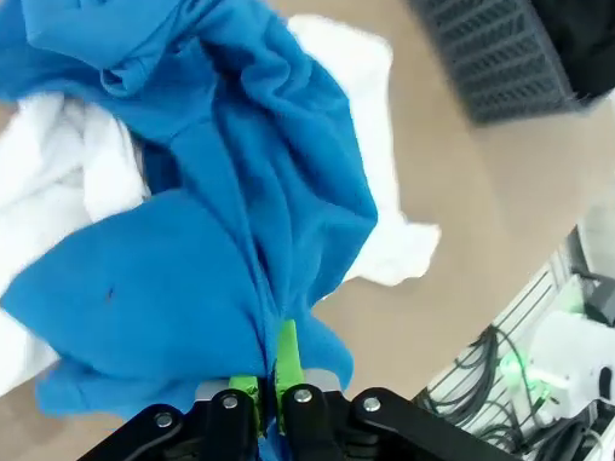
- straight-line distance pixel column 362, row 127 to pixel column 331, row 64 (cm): 5.8
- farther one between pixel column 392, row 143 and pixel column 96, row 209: pixel column 392, row 143
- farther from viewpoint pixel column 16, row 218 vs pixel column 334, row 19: pixel column 334, row 19
